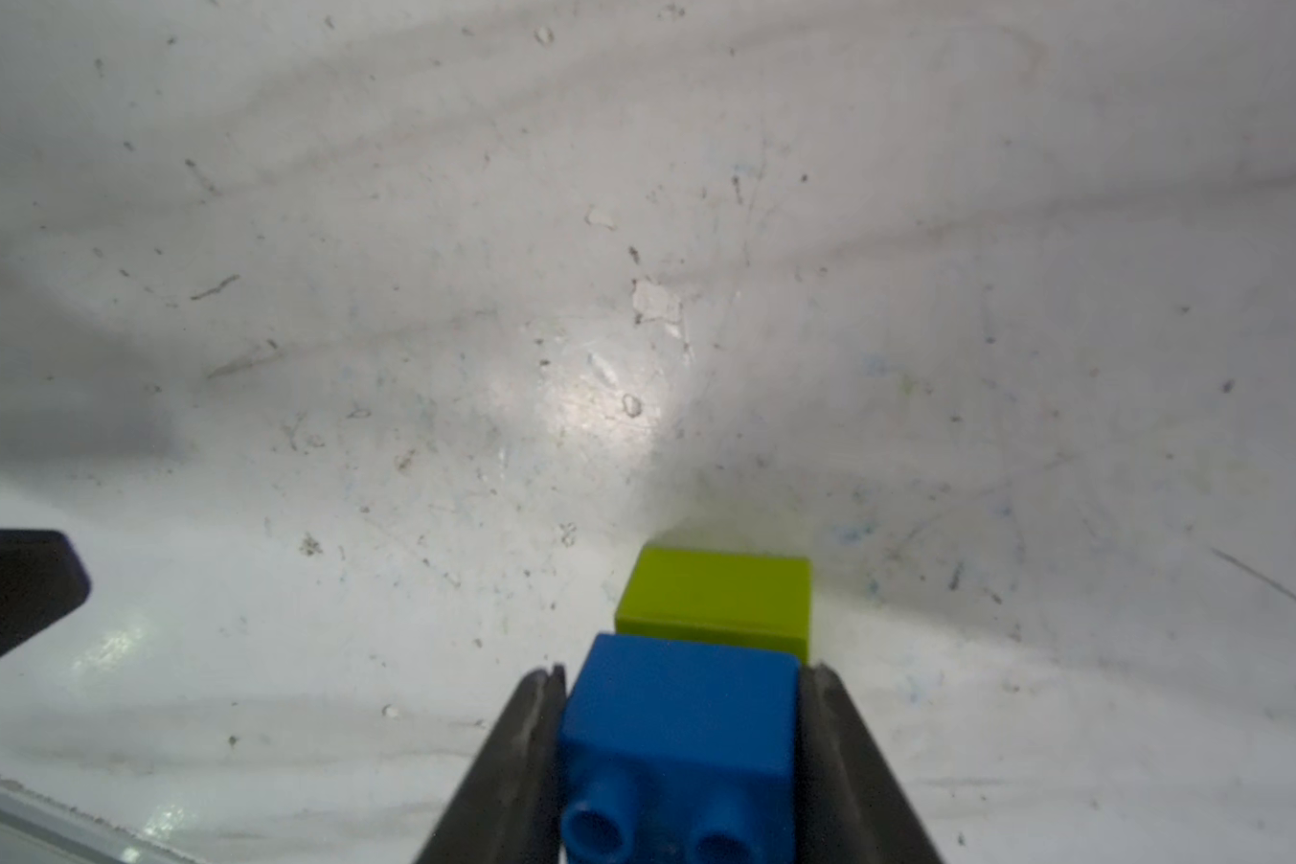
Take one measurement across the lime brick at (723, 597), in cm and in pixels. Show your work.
True span ~ 2.9 cm
Opposite edges: (628, 582), (811, 612)
Span in the image = sqrt((811 - 628)**2 + (612 - 582)**2) = 185 px
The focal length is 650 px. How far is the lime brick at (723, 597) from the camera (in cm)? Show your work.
Distance = focal length * true span / span in the image = 650 * 2.9 / 185 = 10.2 cm
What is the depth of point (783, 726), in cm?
8.0
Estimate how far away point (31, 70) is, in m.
0.113
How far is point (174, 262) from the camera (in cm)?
11.8
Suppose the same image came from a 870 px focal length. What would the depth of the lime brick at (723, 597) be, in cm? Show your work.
Distance = focal length * true span / span in the image = 870 * 2.9 / 185 = 13.6 cm
